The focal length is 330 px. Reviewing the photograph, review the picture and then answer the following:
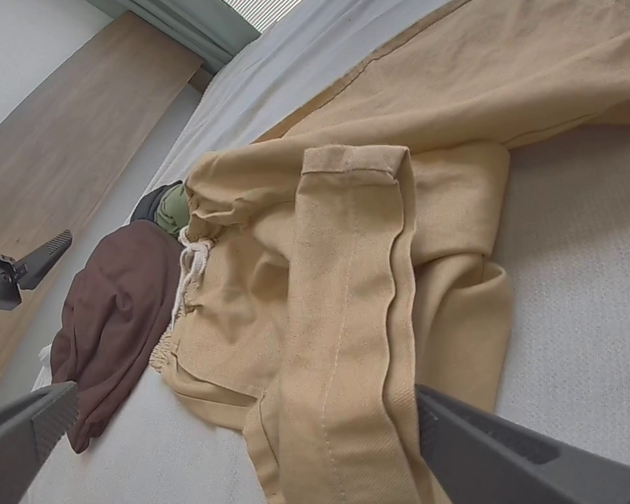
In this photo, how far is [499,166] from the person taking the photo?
0.14 m

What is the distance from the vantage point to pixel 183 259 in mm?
332

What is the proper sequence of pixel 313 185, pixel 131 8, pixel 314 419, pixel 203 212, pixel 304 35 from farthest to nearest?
1. pixel 131 8
2. pixel 304 35
3. pixel 203 212
4. pixel 313 185
5. pixel 314 419

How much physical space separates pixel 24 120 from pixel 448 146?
109.0 cm

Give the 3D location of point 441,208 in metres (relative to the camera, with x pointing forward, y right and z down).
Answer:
(0.136, 0.052, -0.017)

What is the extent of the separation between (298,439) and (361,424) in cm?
2.5

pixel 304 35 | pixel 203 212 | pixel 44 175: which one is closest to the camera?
pixel 203 212

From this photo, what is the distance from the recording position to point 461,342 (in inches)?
4.84

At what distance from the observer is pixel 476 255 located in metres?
0.12

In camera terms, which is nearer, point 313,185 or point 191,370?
point 313,185

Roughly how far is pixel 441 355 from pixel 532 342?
40 millimetres

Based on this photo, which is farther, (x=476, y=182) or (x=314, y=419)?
(x=476, y=182)

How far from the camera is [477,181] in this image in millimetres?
138

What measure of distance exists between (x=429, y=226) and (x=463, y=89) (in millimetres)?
133

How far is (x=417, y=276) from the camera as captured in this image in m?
0.13

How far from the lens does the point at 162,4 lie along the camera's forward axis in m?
0.94

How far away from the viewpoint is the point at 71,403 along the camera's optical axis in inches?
2.98

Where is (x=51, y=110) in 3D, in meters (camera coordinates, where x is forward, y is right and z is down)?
(0.744, -0.779, -0.426)

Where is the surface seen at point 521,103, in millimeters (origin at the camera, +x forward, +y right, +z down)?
(129, 91, -60)

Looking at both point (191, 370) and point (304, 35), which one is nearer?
point (191, 370)

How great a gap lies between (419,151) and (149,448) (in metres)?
0.30

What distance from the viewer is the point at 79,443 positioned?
11.31 inches

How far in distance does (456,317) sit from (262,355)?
133 millimetres
